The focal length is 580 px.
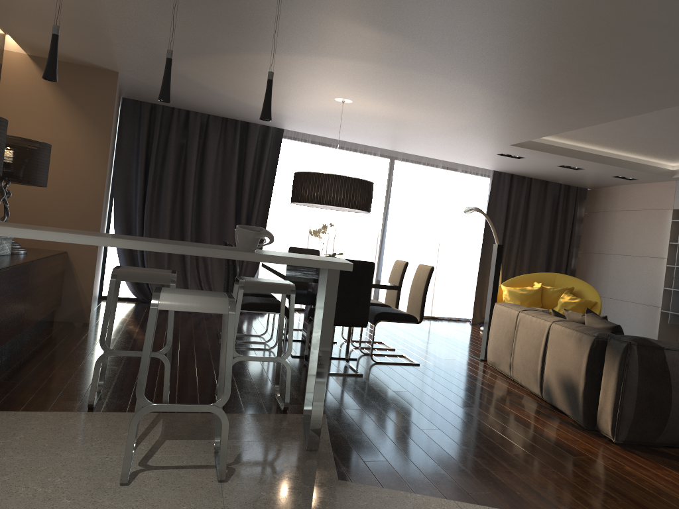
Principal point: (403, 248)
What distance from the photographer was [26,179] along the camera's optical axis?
4.67 m

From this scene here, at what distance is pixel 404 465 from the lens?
3.00m

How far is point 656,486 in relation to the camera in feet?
10.3

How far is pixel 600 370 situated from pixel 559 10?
236 cm

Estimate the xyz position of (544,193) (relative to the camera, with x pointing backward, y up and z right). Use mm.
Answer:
(-9959, 937, 2409)

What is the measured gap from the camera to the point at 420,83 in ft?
16.1

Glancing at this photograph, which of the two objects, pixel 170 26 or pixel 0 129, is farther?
pixel 170 26

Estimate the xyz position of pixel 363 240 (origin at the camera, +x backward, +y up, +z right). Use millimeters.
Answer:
(-8916, 119, -621)

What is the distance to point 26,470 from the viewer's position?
2.44 meters

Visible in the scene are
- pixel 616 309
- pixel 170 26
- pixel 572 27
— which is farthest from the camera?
pixel 616 309

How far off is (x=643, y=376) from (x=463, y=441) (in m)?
1.25

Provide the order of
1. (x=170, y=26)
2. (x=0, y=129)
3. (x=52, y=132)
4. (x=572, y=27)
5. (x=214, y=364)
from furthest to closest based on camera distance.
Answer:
(x=52, y=132)
(x=214, y=364)
(x=170, y=26)
(x=0, y=129)
(x=572, y=27)

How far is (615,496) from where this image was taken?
2.93m

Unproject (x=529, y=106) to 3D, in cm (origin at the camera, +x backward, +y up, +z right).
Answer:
(-521, 127, 113)

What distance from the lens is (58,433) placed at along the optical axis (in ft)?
9.43

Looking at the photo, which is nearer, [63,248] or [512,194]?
[63,248]

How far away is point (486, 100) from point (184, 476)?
3897 mm

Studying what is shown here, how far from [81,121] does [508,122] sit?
4201 mm

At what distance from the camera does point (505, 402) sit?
4573 mm

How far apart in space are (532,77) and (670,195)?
483 cm

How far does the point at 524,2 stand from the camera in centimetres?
314

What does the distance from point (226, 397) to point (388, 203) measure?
265 inches

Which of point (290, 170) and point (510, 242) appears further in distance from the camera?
point (510, 242)
